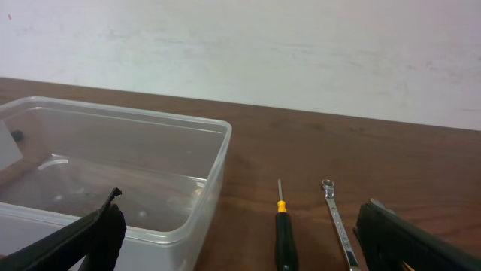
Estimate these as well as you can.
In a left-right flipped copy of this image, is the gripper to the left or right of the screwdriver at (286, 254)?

Right

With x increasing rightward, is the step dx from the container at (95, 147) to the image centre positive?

Yes

